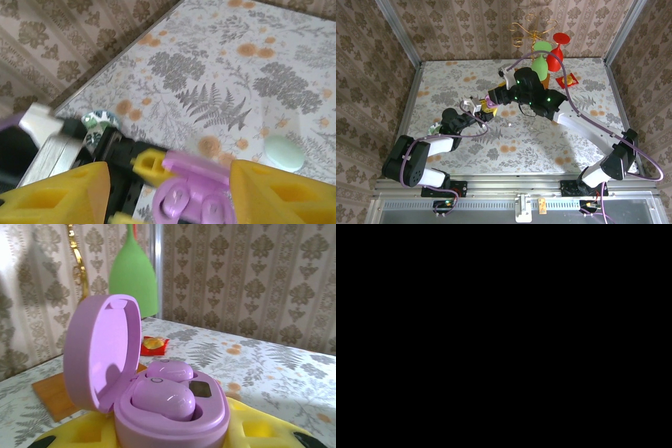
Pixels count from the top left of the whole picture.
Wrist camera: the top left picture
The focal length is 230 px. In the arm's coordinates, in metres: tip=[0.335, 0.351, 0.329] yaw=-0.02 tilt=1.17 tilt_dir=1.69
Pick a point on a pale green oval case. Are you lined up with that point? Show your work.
Pale green oval case: pixel (283, 153)
Spot straight below the gripper: (207, 215)
Error right in the picture ≈ 0.095 m
Error up in the picture ≈ 0.111 m
Picture right, in the arm's axes = (cos(yaw), sin(yaw)) = (cos(-0.02), sin(-0.02)) = (1.000, -0.020)
Picture up, in the arm's axes = (-sin(yaw), cos(yaw)) = (0.020, 1.000)
Move = error right × picture right + error up × picture up = 0.095 × (1.000, -0.020) + 0.111 × (0.020, 1.000) = (0.097, 0.109) m
New position = tip + move = (0.335, 0.351) + (0.097, 0.109) = (0.432, 0.460) m
Length of the move = √(0.097² + 0.109²) = 0.146 m
Lined up (within 0.02 m)? 0.146 ≥ 0.02, so no
